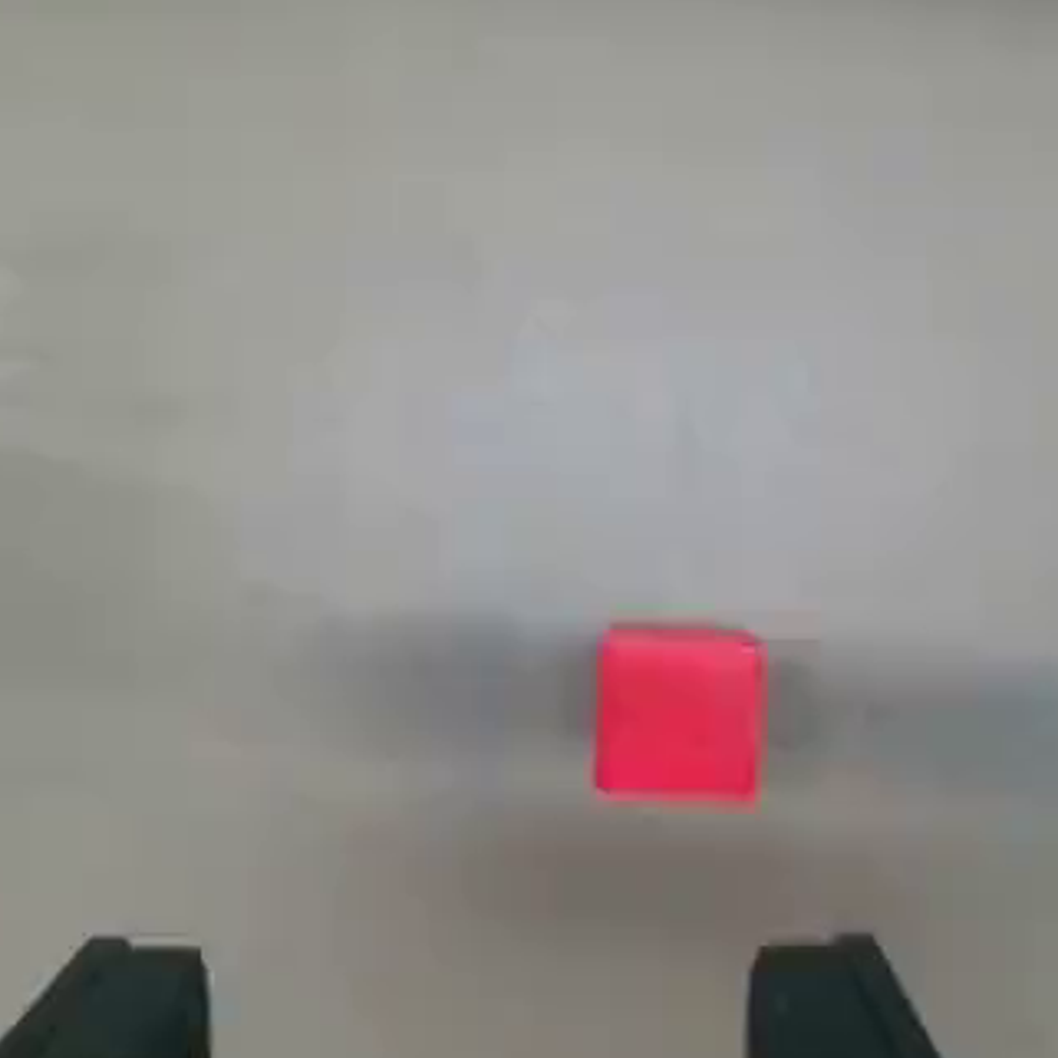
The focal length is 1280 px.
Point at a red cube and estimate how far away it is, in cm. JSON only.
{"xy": [680, 713], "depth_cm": 38.8}
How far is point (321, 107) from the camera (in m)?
0.496
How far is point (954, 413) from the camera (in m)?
0.483
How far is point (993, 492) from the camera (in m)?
0.483
